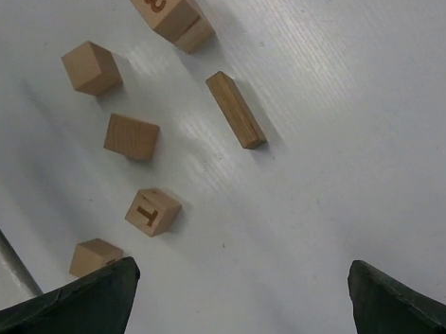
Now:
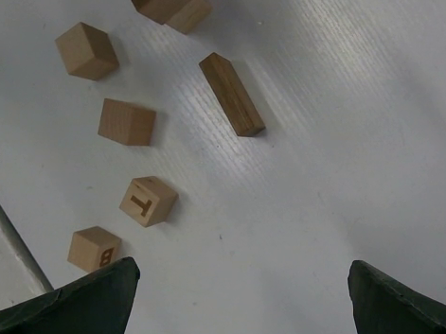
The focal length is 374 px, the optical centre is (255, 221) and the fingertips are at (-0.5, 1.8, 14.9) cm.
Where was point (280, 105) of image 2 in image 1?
[281, 120]
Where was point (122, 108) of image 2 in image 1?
[128, 122]
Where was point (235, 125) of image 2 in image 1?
[241, 138]
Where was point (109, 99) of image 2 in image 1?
[115, 114]
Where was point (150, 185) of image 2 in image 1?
[155, 196]
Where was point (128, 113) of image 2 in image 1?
[133, 127]
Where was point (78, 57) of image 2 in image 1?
[85, 73]
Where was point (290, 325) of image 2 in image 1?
[289, 331]
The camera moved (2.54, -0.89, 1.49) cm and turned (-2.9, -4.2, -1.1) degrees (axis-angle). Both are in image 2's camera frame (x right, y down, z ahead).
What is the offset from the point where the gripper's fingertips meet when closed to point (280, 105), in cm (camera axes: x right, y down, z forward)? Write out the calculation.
Same point in image 1: (281, 120)
Lens distortion: small
Without the rotation = (281, 120) rotated by (2.9, 4.2, 1.1) degrees = (312, 99)
Disparity in x = 312 - 280 = 32 px
Pixels from centre = 312 - 255 = 57 px
Depth = (focal length · move right - pixels from centre · move ahead) / disparity = (374 · 2.54 - 57 · 1.49) / 32 = (949.96 - 84.93) / 32 = 865.03 / 32 = 27.0 cm
Right of the camera = (x - centre x) · depth / focal length = (280 - 255) · 27.0 / 374 = 1.8 cm
Down from the camera = (y - centre y) · depth / focal length = (105 - 221) · 27.0 / 374 = -8.4 cm
From the fingertips = (right, down, depth) - fingertips = (1.8, -8.4, 27.0) - (-0.5, 1.8, 14.9) = (2.3, -10.2, 12.1) cm
Between the fingers? no
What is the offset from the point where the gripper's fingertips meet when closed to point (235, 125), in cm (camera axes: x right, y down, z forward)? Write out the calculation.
Same point in image 1: (241, 138)
Lens distortion: small
Without the rotation = (241, 138) rotated by (2.9, 4.2, 1.1) degrees = (270, 118)
Disparity in x = 270 - 235 = 35 px
Pixels from centre = 270 - 255 = 15 px
Depth = (focal length · move right - pixels from centre · move ahead) / disparity = (374 · 2.54 - 15 · 1.49) / 35 = (949.96 - 22.35) / 35 = 927.61 / 35 = 26.5 cm
Right of the camera = (x - centre x) · depth / focal length = (235 - 255) · 26.5 / 374 = -1.4 cm
Down from the camera = (y - centre y) · depth / focal length = (125 - 221) · 26.5 / 374 = -6.8 cm
From the fingertips = (right, down, depth) - fingertips = (-1.4, -6.8, 26.5) - (-0.5, 1.8, 14.9) = (-0.9, -8.6, 11.6) cm
Between the fingers? no
